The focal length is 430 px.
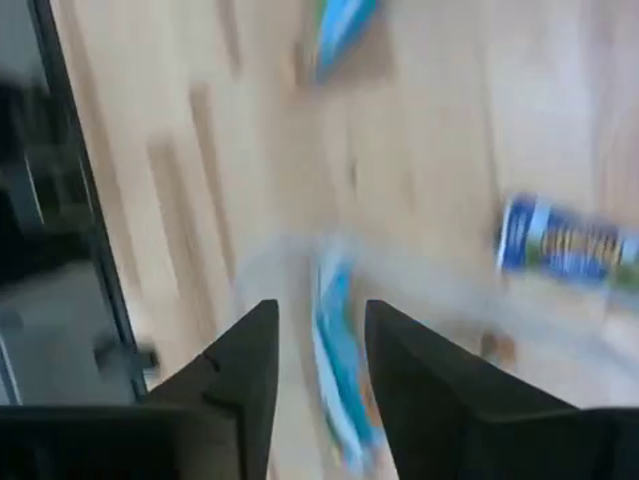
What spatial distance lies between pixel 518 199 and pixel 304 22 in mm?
156

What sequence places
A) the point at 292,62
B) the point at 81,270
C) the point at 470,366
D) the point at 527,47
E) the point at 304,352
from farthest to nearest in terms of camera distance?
the point at 81,270 → the point at 304,352 → the point at 292,62 → the point at 527,47 → the point at 470,366

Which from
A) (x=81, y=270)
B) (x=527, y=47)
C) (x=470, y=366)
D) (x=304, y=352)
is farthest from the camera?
(x=81, y=270)

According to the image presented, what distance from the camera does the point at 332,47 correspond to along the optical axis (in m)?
0.233

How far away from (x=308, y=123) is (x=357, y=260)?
0.294 feet

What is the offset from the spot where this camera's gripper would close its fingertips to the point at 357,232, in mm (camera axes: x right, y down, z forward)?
(22, -24, 161)

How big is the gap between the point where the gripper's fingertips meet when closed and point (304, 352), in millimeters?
196

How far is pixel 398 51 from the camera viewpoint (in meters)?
0.243

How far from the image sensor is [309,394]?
0.992 ft

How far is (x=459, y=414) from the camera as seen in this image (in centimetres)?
6.2

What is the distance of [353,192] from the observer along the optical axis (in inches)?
10.47

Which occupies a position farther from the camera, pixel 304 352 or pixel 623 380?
pixel 304 352

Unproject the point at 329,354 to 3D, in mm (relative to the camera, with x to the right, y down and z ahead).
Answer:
(5, 64, 245)

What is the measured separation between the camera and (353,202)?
267mm

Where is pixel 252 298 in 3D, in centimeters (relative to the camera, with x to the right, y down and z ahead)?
(-4.7, 4.1, 30.0)

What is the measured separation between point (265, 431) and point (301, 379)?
0.754 ft

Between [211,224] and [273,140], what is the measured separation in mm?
74

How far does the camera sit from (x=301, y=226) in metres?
0.279

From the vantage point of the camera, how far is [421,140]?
249 millimetres

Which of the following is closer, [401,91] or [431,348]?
[431,348]

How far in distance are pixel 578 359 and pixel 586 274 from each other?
0.193 feet

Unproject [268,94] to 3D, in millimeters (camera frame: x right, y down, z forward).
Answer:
(-32, -91, 268)

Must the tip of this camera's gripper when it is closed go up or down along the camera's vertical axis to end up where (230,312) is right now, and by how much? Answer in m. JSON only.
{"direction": "down", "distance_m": 0.033}

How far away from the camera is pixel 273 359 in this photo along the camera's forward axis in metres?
0.088

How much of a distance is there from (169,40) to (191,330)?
205mm

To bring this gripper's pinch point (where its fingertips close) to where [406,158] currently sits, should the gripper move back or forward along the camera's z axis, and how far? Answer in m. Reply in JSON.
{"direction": "forward", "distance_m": 0.144}

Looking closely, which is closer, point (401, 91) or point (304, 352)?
point (401, 91)
